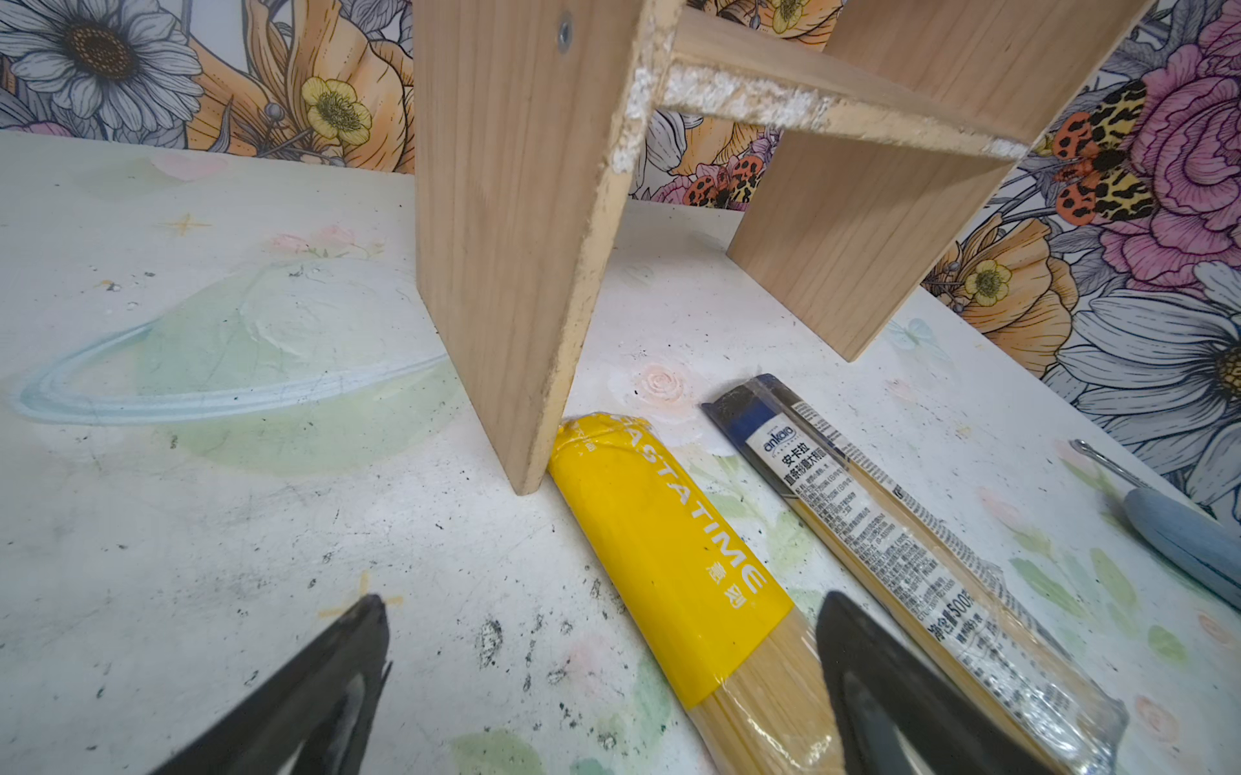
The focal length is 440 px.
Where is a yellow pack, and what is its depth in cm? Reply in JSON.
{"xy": [704, 599], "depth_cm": 21.6}
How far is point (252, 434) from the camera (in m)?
0.24
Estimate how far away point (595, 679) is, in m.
0.21
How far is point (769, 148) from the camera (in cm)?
67.6
